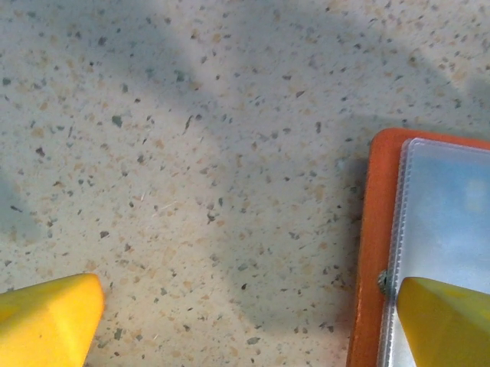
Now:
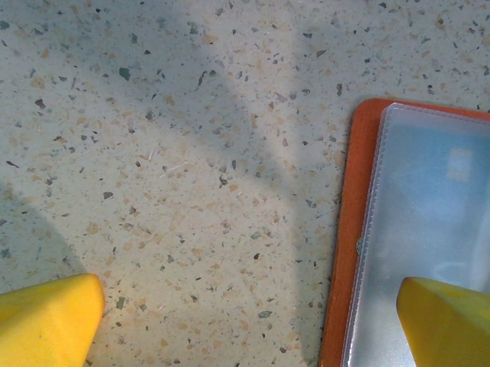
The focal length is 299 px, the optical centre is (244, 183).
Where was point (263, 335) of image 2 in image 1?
[252, 360]
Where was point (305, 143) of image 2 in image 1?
[287, 179]
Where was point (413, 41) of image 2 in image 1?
[387, 79]
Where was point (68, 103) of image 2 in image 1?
[66, 150]
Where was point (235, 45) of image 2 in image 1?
[219, 90]
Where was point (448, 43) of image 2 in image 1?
[420, 79]
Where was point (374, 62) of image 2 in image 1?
[351, 100]
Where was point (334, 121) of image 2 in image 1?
[314, 157]
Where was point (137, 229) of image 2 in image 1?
[132, 265]
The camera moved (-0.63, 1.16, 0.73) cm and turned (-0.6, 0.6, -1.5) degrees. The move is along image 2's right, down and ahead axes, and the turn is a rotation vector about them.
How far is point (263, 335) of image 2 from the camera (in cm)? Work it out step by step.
In image 1: (252, 360)
Lens distortion: small
Without the rotation = (252, 360) rotated by (0.6, -0.6, 1.5) degrees = (244, 356)
Disparity in y = 356 - 335 = 21 px
Pixels from centre = 356 - 183 = 173 px
Depth = (focal length * move down - pixels from centre * move ahead) / disparity = (299 * 1.16 - 173 * 0.73) / 21 = (346.84 - 126.29) / 21 = 220.55 / 21 = 10.5 cm
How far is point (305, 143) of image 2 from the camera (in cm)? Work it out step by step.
In image 1: (287, 179)
Lens distortion: small
Without the rotation = (287, 179) rotated by (0.6, -0.6, 1.5) degrees = (284, 177)
Disparity in y = 177 - 143 = 34 px
Pixels from centre = 177 - 183 = -6 px
Depth = (focal length * move down - pixels from centre * move ahead) / disparity = (299 * 1.16 - (-6) * 0.73) / 34 = (346.84 - (-4.38)) / 34 = 351.22 / 34 = 10.3 cm
